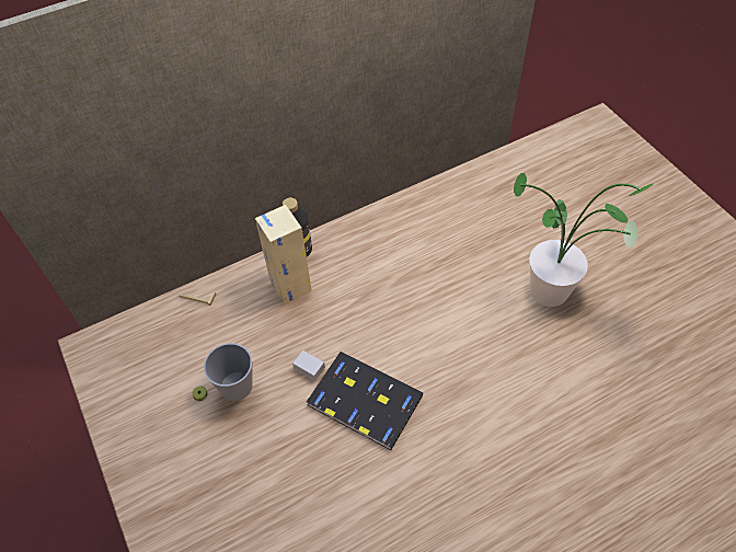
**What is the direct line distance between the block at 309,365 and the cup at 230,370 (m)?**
approximately 0.15m

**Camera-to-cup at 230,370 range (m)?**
approximately 1.37m

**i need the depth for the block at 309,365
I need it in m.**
approximately 1.36m

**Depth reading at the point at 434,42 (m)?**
approximately 1.82m

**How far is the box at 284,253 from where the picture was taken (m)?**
approximately 1.34m

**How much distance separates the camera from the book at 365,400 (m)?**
approximately 1.32m

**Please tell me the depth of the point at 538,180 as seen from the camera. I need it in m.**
approximately 1.65m

